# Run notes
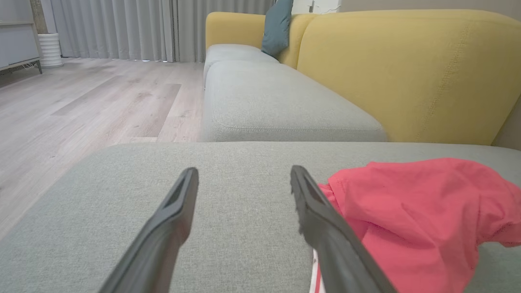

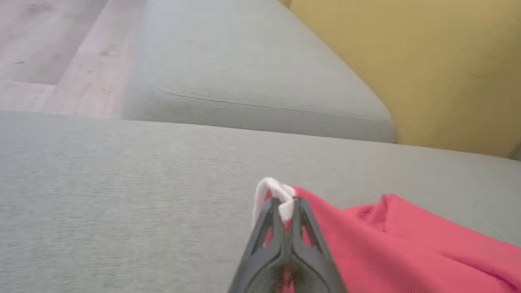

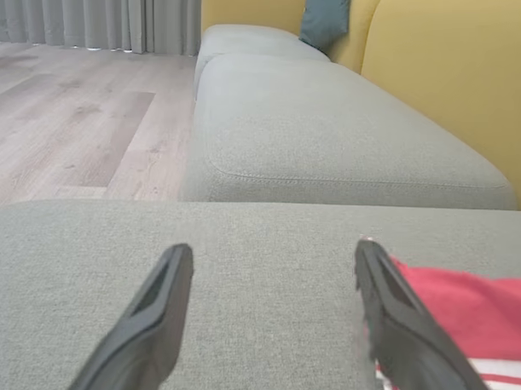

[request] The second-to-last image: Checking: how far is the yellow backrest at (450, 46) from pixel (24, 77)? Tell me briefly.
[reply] approx 127.8 centimetres
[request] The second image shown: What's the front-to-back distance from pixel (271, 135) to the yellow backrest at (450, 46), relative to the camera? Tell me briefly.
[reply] Roughly 20.9 centimetres.
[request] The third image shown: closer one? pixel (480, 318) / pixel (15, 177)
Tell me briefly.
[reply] Pixel (480, 318), it seems.
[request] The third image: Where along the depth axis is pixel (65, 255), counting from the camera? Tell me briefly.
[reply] 35.0 centimetres from the camera.
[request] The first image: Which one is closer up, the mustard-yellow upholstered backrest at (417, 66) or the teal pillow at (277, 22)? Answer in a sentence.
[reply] That's the mustard-yellow upholstered backrest.
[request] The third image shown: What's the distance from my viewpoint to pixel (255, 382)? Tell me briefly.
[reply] Roughly 24.1 centimetres.
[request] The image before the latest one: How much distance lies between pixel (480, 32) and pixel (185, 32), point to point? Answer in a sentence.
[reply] It's about 60.6 centimetres.
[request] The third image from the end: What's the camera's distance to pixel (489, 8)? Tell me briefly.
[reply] Estimated at 78.6 centimetres.
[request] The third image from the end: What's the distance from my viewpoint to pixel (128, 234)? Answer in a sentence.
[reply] The camera is 24.7 centimetres from pixel (128, 234).
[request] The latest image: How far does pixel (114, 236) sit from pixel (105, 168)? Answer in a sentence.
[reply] They're about 111.5 centimetres apart.
